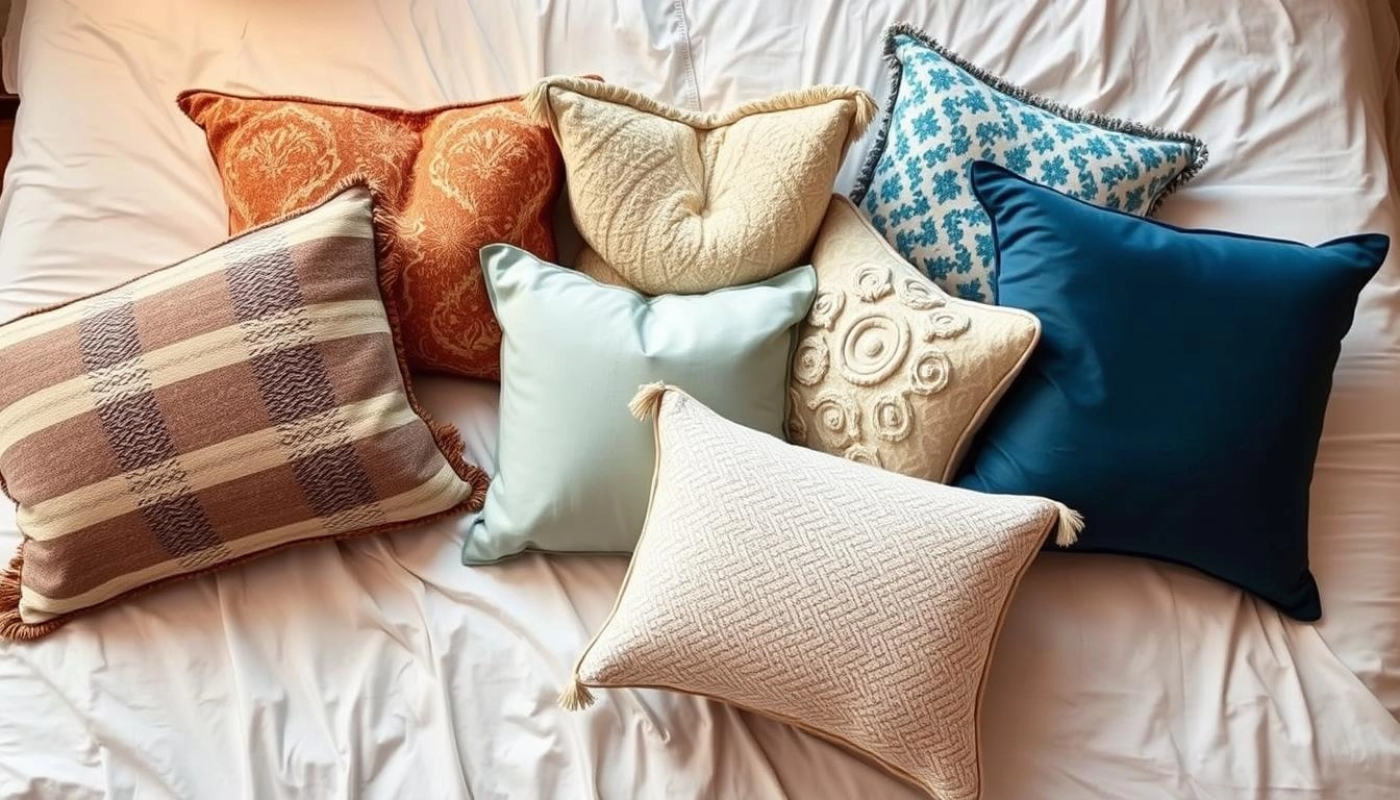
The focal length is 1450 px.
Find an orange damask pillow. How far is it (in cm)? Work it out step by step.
Pixel: (414, 196)
Edges: (181, 93), (550, 258)
Span in the image = sqrt((550 - 181)^2 + (258 - 93)^2) = 404 px
Actual span ≈ 45.7 cm
Distance from the camera = focal length * actual span / span in the image = 1450 * 45.7 / 404 = 164.0 cm
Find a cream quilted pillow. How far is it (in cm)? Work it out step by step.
Pixel: (696, 181)
Edges: (567, 183), (833, 175)
Span in the image = sqrt((833 - 567)^2 + (183 - 175)^2) = 266 px
Actual span ≈ 29.8 cm
Distance from the camera = focal length * actual span / span in the image = 1450 * 29.8 / 266 = 162.4 cm
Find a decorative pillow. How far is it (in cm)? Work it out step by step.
Pixel: (1168, 381)
Edges: (983, 163), (1319, 613)
Span in the image = sqrt((1319 - 983)^2 + (613 - 163)^2) = 562 px
Actual span ≈ 59.6 cm
Distance from the camera = focal length * actual span / span in the image = 1450 * 59.6 / 562 = 153.8 cm
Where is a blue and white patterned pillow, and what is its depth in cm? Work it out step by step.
Pixel: (1005, 138)
Edges: (868, 160), (1204, 163)
Span in the image = sqrt((1204 - 868)^2 + (163 - 160)^2) = 336 px
Actual span ≈ 39.2 cm
Distance from the camera = focal length * actual span / span in the image = 1450 * 39.2 / 336 = 169.2 cm
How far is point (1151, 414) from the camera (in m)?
1.52
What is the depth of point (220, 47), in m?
1.79
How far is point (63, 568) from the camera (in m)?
1.49
